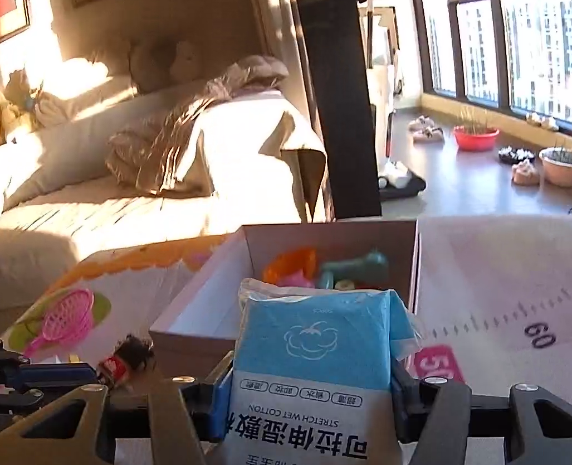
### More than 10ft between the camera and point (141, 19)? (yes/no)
No

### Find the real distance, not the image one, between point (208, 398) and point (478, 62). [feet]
12.3

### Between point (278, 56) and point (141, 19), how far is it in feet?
2.5

